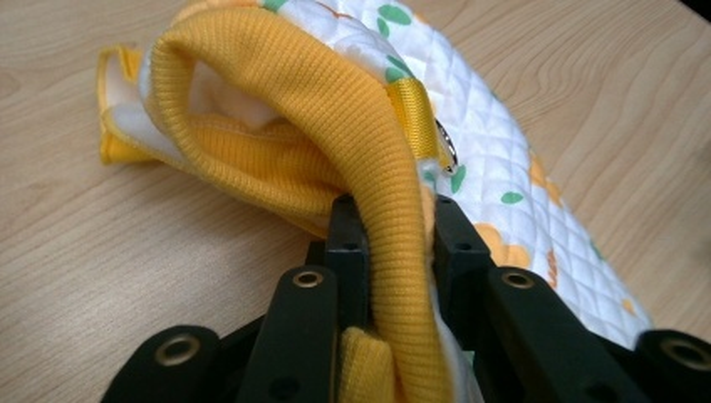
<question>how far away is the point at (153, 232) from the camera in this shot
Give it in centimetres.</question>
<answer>14.5 centimetres.</answer>
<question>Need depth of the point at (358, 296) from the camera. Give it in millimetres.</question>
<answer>77 millimetres.</answer>
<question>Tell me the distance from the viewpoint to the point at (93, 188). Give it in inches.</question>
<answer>5.9 inches.</answer>
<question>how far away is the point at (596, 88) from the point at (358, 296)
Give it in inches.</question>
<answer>9.0 inches.</answer>
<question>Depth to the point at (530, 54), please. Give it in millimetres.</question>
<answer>229 millimetres.</answer>
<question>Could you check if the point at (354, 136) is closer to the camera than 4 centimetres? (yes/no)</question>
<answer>No.</answer>
